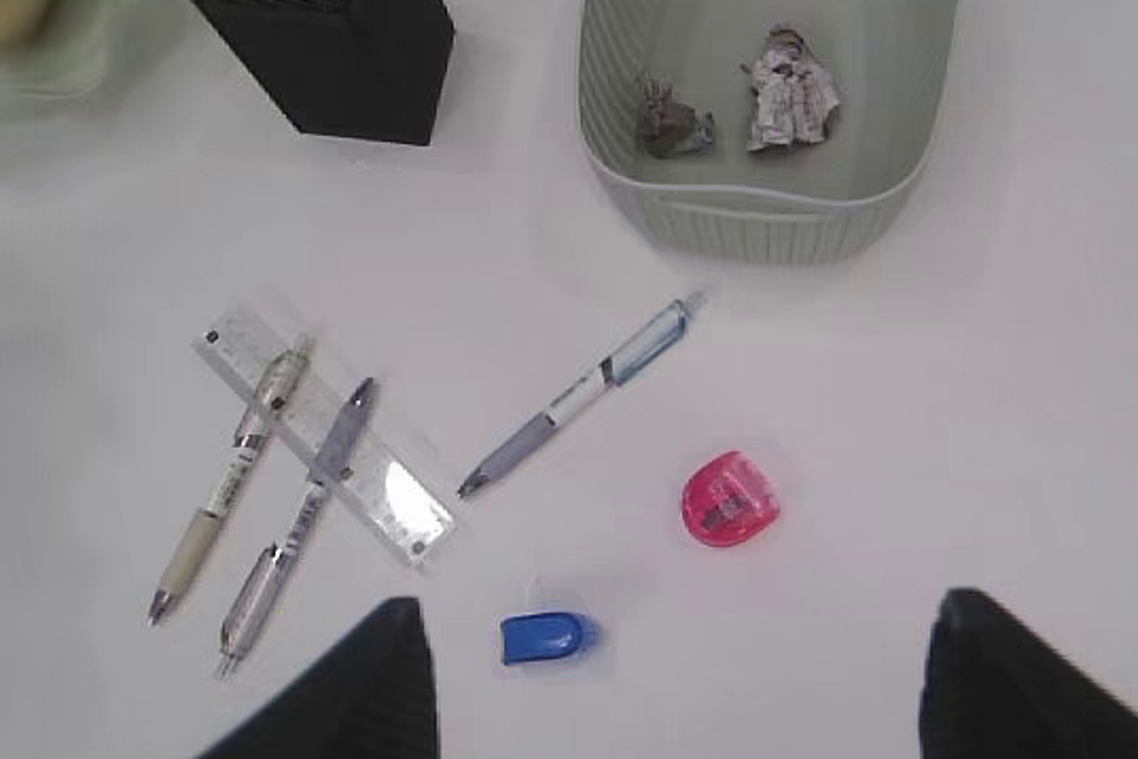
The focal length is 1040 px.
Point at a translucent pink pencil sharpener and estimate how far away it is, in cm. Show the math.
Pixel: (732, 503)
Edge pixels: (690, 527), (764, 478)
Apparent size = √((764 - 690)² + (527 - 478)²) = 89 px
Actual size ≈ 4.0 cm
Depth = focal length · actual size / apparent size = 1040 · 4.0 / 89 = 46.7 cm
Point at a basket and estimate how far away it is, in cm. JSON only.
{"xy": [681, 9], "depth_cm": 54.9}
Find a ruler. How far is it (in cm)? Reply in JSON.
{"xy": [378, 488], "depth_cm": 49.1}
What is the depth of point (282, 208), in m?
0.538
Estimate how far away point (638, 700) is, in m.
0.457
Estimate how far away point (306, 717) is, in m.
0.089
